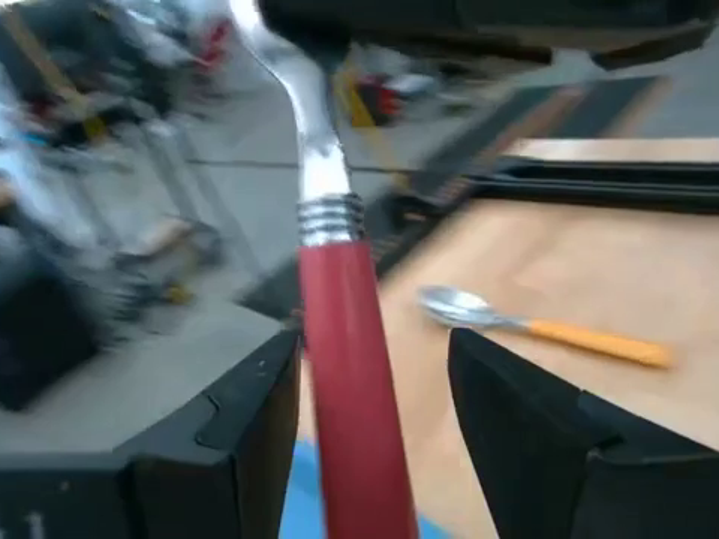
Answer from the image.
left/right + up/down from the tool axis to the fork near (x=336, y=300)
In centimetres, please. A rough figure will do. left: 1, up: 2
